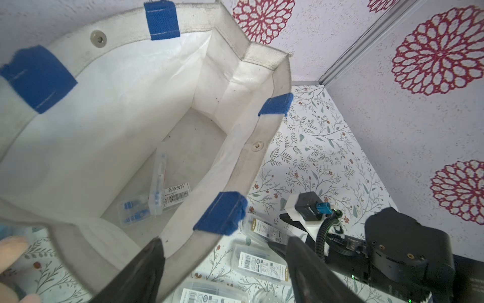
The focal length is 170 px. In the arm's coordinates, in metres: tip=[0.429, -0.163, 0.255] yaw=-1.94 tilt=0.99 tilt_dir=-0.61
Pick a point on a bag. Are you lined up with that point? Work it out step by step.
Bag: pixel (163, 70)
Where the gripper would land if lowered straight down: (218, 245)
Offset right in the image ≈ -0.069 m
Offset up in the image ≈ 0.205 m
Image right, in the arm's axes = (cos(yaw), sin(yaw)) = (cos(-1.94), sin(-1.94)) = (-0.361, -0.933)
Image up, in the arm's axes = (-sin(yaw), cos(yaw)) = (0.933, -0.361)
Move = offset right * image right + offset up * image up = -0.069 * (-0.361, -0.933) + 0.205 * (0.933, -0.361) = (0.216, -0.010) m
Goal = tip + move = (0.429, -0.163) + (0.216, -0.010) = (0.645, -0.173) m
Distance to move = sqrt(0.216^2 + (-0.010)^2) = 0.216 m
Lined up (within 0.02 m)? 0.216 >= 0.02, so no
